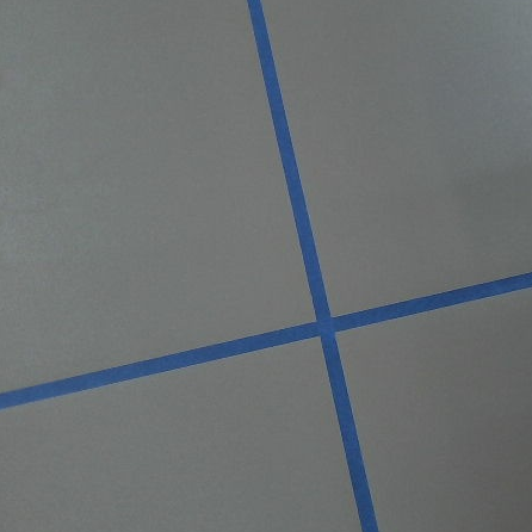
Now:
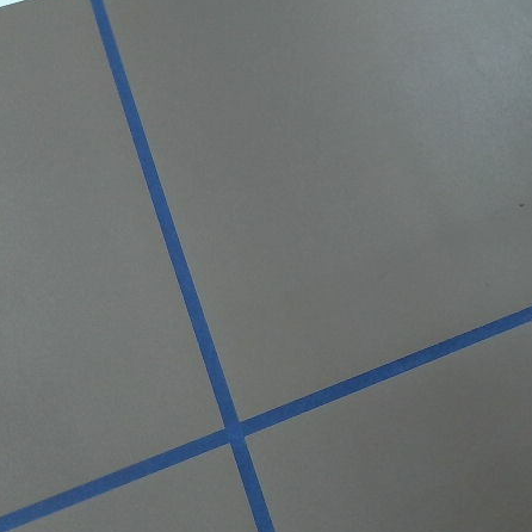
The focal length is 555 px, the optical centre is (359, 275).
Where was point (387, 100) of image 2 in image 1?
[519, 10]
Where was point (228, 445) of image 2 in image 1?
[318, 338]
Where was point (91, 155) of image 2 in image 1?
[206, 28]
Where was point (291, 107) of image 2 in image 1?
[417, 4]
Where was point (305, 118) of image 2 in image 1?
[431, 18]
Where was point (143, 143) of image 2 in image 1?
[260, 22]
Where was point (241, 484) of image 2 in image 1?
[327, 378]
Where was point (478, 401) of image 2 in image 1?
out of view
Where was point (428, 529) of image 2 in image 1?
[509, 450]
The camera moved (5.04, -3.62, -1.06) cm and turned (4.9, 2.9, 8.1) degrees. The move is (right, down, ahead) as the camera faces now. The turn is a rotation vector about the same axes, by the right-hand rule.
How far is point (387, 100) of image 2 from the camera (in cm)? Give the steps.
Same point in image 1: (519, 10)
Lens distortion: small
Corrected for the turn = (519, 10) rotated by (-4.9, -2.9, -8.1) degrees = (450, 52)
Disparity in x = 450 − 387 = 63 px
Pixels from centre = 450 − 359 = 91 px
Depth = (focal length × move right − pixels from centre × move ahead) / disparity = (555 × 5.04 − 91 × (-1.06)) / 63 = (2797.2 − (-96.46)) / 63 = 2893.66 / 63 = 45.9 cm
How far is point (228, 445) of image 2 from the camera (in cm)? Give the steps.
Same point in image 1: (318, 338)
Lens distortion: small
Corrected for the turn = (318, 338) rotated by (-4.9, -2.9, -8.1) degrees = (302, 394)
Disparity in x = 302 − 228 = 74 px
Pixels from centre = 302 − 359 = -57 px
Depth = (focal length × move right − pixels from centre × move ahead) / disparity = (555 × 5.04 − (-57) × (-1.06)) / 74 = (2797.2 − 60.42) / 74 = 2736.78 / 74 = 37.0 cm
